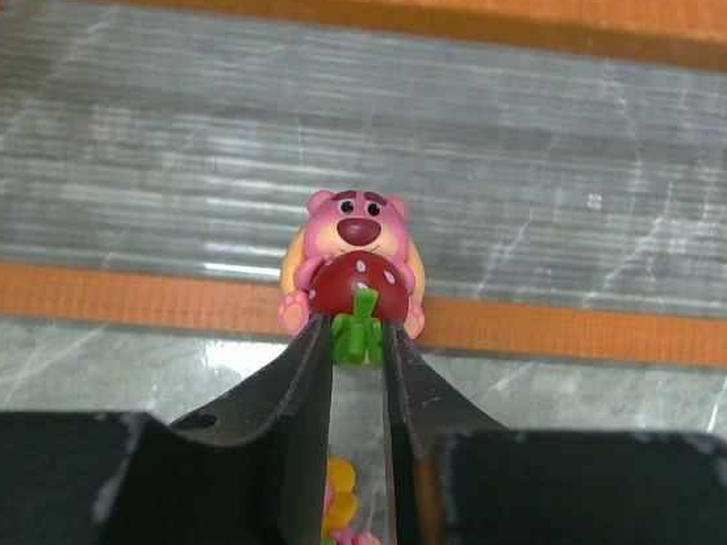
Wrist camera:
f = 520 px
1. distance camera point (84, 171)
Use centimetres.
24.1 cm.
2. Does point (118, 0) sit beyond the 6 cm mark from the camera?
Yes.
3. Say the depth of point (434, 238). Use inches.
9.5 in.
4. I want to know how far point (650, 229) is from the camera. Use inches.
9.8 in.
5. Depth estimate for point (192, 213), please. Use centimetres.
23.9 cm.
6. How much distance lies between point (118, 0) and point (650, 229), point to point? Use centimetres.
24.6 cm.
